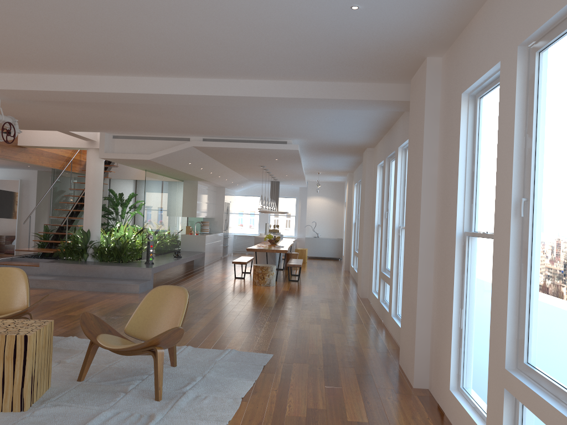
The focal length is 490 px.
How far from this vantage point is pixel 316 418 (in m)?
3.42

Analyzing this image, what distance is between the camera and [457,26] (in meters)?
3.49

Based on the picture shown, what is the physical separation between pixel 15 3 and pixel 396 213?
454 centimetres

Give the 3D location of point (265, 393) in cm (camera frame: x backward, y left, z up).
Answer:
(-385, 14, -142)

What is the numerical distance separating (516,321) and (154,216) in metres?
9.38

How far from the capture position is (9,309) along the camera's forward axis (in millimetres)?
4944

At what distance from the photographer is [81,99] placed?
5599 millimetres

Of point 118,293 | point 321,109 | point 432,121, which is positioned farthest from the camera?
point 118,293

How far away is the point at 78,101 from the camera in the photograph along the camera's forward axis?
5.69 m

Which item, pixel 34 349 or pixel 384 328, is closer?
pixel 34 349

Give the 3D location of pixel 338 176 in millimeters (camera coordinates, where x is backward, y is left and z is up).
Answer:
(-15014, -1685, 1092)

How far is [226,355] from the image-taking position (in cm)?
479

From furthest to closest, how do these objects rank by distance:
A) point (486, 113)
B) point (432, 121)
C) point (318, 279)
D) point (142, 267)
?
point (318, 279), point (142, 267), point (432, 121), point (486, 113)

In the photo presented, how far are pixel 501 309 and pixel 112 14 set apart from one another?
3.23 meters

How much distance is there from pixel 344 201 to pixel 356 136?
972 cm

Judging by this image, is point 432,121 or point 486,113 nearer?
point 486,113

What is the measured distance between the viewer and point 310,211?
691 inches

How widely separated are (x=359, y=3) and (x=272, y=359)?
327cm

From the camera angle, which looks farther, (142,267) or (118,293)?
(142,267)

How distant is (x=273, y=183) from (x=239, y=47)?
37.4 feet

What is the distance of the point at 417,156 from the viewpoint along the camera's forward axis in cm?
439

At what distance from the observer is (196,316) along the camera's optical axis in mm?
6605

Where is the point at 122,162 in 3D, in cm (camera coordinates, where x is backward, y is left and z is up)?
(-900, 296, 92)
